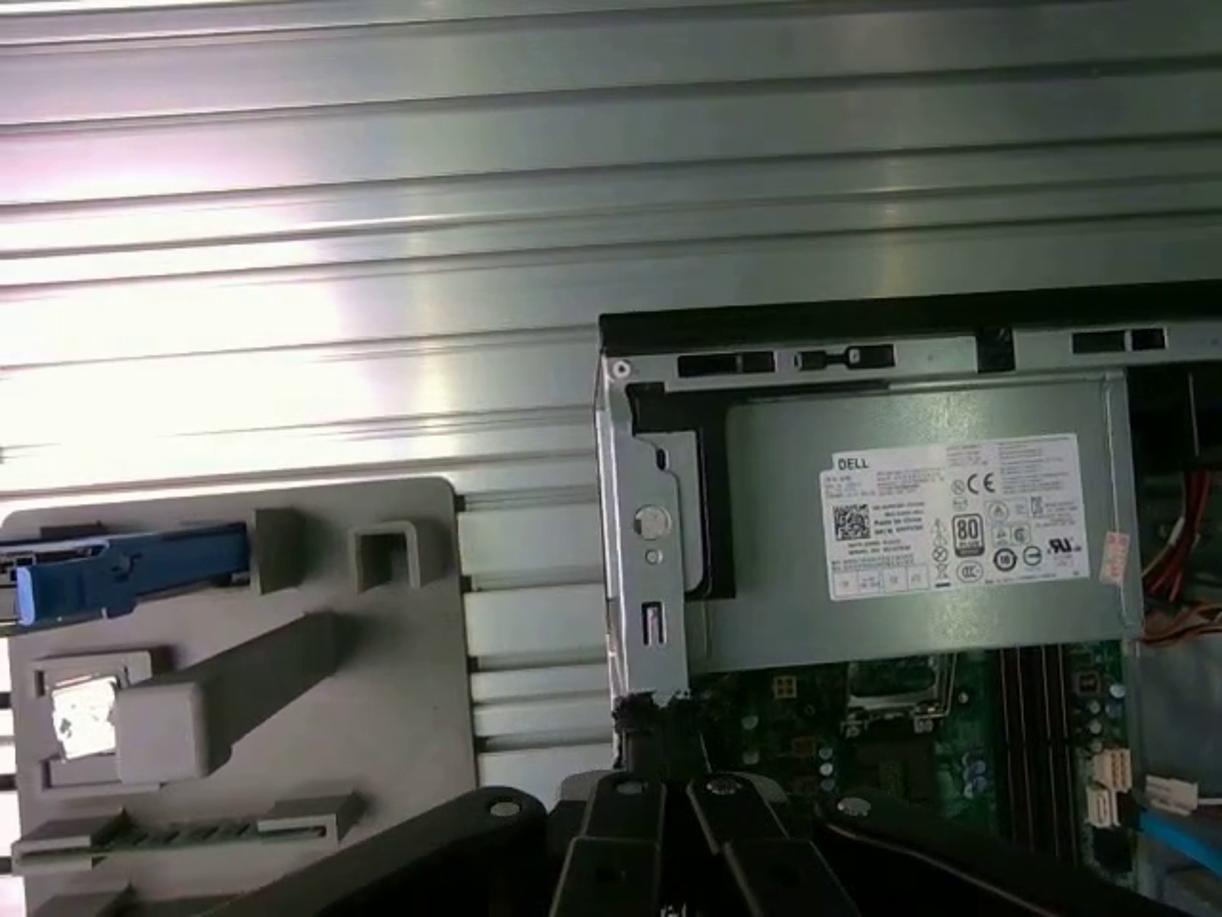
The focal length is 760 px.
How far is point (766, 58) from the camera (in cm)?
37.5
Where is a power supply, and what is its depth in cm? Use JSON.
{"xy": [917, 514], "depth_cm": 21.7}
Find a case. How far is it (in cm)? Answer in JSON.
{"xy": [642, 514], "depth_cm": 20.2}
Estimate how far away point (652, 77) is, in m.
0.374
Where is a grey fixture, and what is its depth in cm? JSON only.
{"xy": [382, 728], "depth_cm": 36.2}
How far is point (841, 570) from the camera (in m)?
0.216
